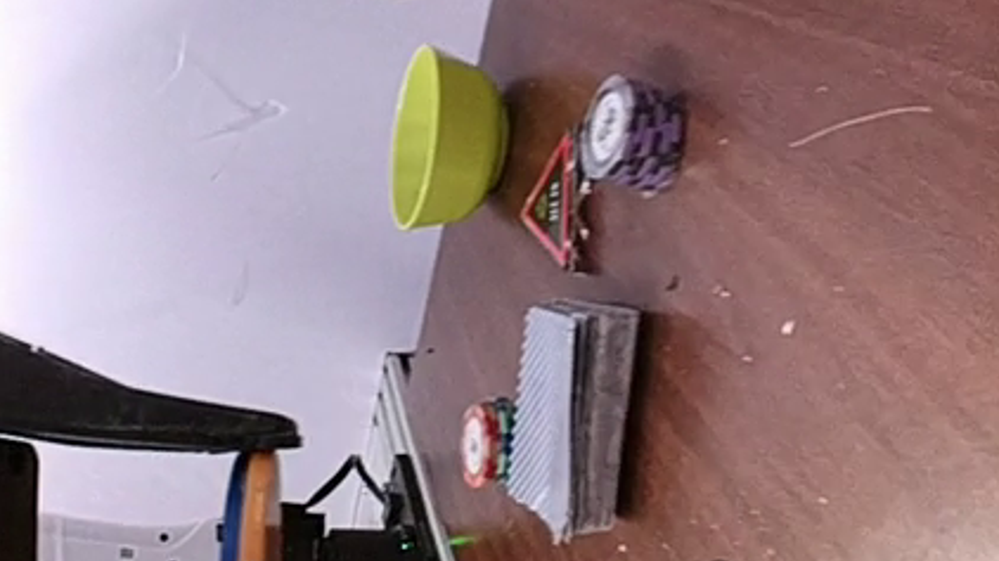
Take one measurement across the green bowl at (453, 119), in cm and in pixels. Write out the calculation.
Physical size ~ 9.5 cm
Edge pixels: (439, 223), (460, 59)
Size in pixels = sqrt((460 - 439)**2 + (223 - 59)**2) = 165 px
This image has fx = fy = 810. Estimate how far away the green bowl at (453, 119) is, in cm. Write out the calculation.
Depth = focal length * physical size / size in pixels = 810 * 9.5 / 165 = 46.6 cm
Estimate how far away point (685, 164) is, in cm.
28.6
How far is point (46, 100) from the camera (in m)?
0.569
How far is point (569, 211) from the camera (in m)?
0.365
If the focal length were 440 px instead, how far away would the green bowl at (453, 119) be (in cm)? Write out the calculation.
Depth = focal length * physical size / size in pixels = 440 * 9.5 / 165 = 25.3 cm
